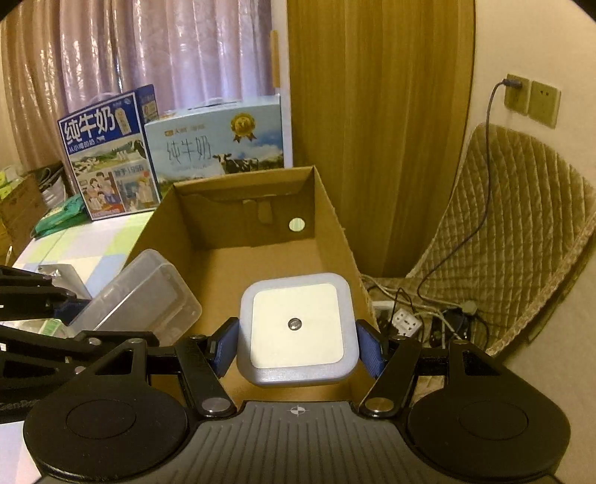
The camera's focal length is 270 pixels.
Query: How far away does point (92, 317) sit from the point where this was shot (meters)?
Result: around 0.131 m
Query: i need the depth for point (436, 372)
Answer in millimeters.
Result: around 81 mm
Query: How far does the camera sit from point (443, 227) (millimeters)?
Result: around 718 mm
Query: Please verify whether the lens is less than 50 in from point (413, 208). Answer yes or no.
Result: yes
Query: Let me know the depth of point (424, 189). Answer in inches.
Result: around 30.0 in
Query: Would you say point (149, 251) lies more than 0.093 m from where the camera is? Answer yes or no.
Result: yes
